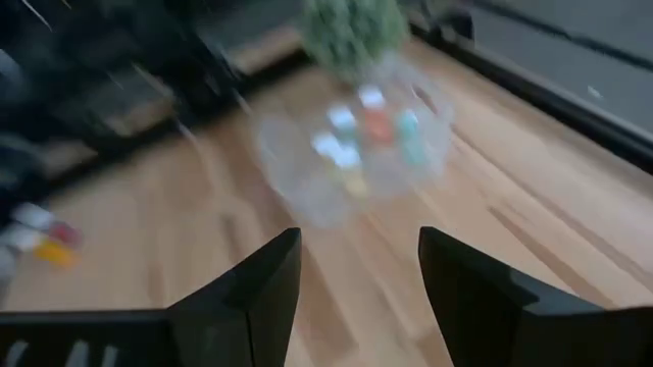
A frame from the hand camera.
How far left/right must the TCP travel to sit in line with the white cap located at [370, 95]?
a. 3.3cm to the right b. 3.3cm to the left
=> a. 3.3cm to the right
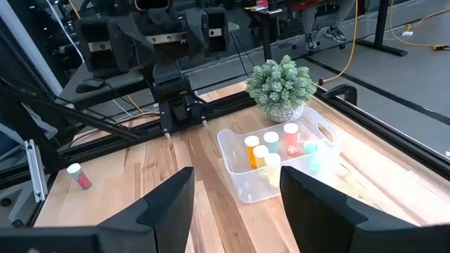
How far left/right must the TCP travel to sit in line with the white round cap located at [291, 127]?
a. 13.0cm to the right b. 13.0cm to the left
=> a. 13.0cm to the right
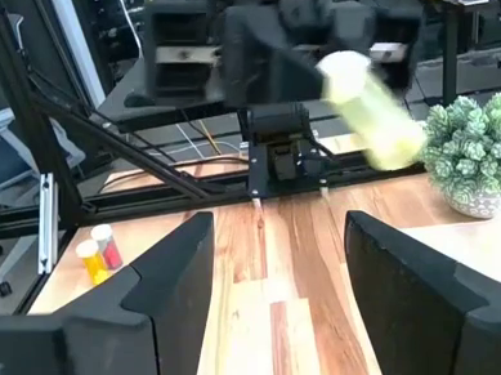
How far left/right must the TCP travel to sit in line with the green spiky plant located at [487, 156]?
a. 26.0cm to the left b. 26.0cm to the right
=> b. 26.0cm to the right
